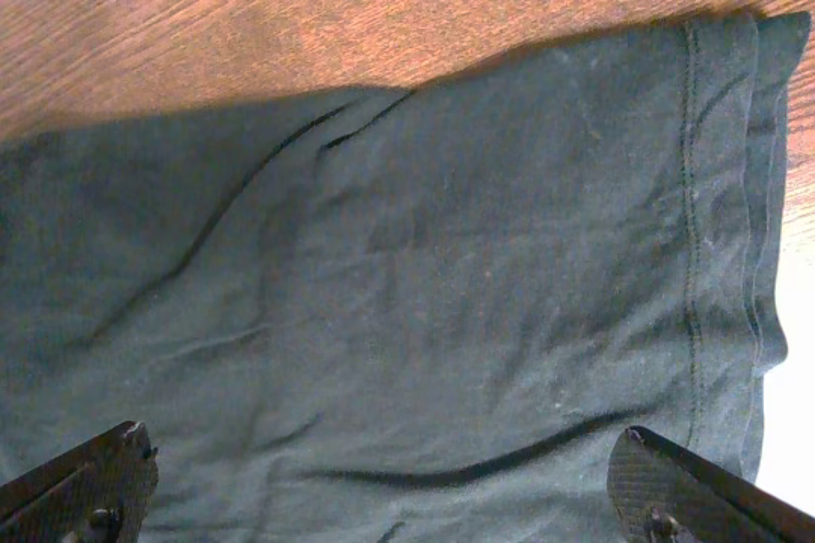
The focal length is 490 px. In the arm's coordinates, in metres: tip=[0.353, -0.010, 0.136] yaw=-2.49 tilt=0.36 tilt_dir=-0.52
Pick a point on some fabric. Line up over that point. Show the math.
Fabric: at (391, 285)
Spot straight below the gripper: (427, 312)
Error right in the image ≈ -0.018 m
Error up in the image ≈ 0.013 m
Image right, in the arm's axes = (cos(yaw), sin(yaw)) = (cos(-2.49), sin(-2.49)) = (-0.795, -0.606)
Image up, in the arm's axes = (-sin(yaw), cos(yaw)) = (0.606, -0.795)
Move = error right · image right + error up · image up = -0.018 · (-0.795, -0.606) + 0.013 · (0.606, -0.795) = (0.022, 0.001) m
Target = tip + move = (0.353, -0.010) + (0.022, 0.001) = (0.375, -0.009) m
Length of the move = √(0.022² + 0.001²) = 0.022 m
Lined up already (within 0.02 m)? 0.022 ≥ 0.02, so no
